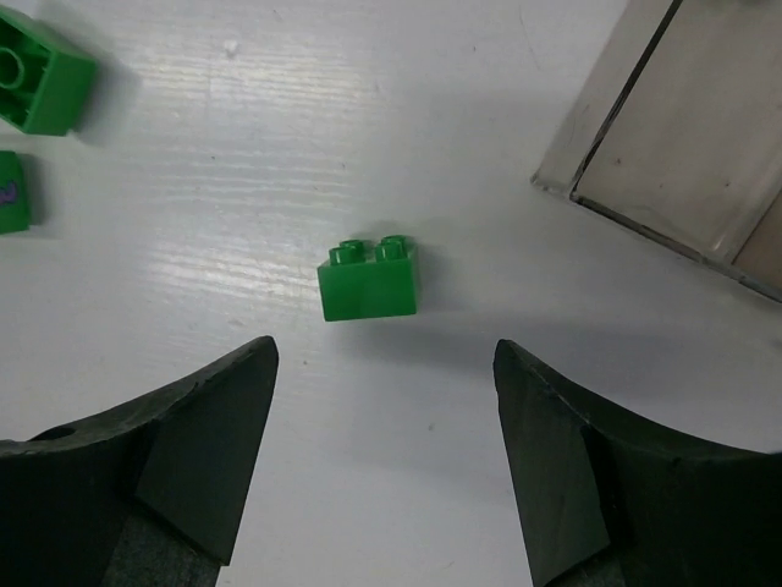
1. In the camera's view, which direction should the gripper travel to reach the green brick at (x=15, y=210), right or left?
left
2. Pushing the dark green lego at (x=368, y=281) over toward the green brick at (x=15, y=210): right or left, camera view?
left
